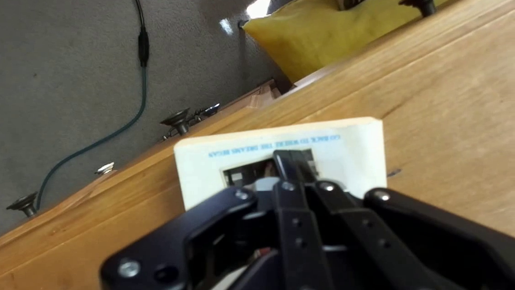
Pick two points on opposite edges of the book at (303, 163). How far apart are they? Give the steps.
Real size ≈ 10.5 cm
Edge pixels: (179, 177), (384, 155)
Size in pixels = √((384 − 179)² + (177 − 155)²) = 206 px
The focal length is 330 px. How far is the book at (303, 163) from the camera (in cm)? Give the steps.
Depth = focal length × real size ÷ size in pixels = 330 × 10.5 ÷ 206 = 16.8 cm
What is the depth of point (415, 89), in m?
0.175
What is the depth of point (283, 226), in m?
0.096
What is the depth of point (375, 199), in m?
0.118
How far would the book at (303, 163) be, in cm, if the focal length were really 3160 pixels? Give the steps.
Depth = focal length × real size ÷ size in pixels = 3160 × 10.5 ÷ 206 = 161.1 cm
